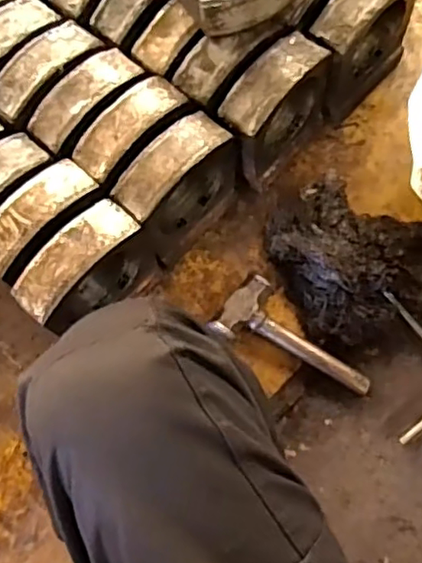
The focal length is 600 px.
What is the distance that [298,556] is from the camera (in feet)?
1.09

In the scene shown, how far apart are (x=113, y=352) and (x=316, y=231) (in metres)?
0.56

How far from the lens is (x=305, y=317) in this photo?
83.0 cm

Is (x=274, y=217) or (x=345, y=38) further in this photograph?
(x=274, y=217)

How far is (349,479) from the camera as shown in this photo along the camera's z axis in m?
0.79

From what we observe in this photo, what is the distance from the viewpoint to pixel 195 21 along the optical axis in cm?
77.2

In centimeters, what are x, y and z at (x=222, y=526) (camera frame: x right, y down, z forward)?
(0.6, 12.9, 31.7)

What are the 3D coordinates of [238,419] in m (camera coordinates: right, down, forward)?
(0.016, 0.079, 0.343)

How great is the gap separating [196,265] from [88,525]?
0.58 metres

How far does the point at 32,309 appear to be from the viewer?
2.249 ft

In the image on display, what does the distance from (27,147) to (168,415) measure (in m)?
0.55

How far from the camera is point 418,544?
0.76 meters

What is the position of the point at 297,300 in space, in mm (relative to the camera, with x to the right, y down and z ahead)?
(123, 27, 842)

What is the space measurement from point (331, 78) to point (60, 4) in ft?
1.29

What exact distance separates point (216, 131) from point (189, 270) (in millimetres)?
223

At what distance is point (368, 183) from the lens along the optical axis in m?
0.91

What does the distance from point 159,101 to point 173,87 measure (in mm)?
35

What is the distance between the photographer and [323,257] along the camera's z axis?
0.81 metres

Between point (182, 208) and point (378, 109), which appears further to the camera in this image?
point (378, 109)

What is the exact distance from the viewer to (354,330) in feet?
2.66

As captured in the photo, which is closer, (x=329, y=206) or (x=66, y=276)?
(x=66, y=276)

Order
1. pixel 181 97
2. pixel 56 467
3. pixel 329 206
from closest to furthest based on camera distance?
pixel 56 467 < pixel 181 97 < pixel 329 206

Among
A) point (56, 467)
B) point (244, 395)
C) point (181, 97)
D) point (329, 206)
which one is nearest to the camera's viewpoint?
point (56, 467)
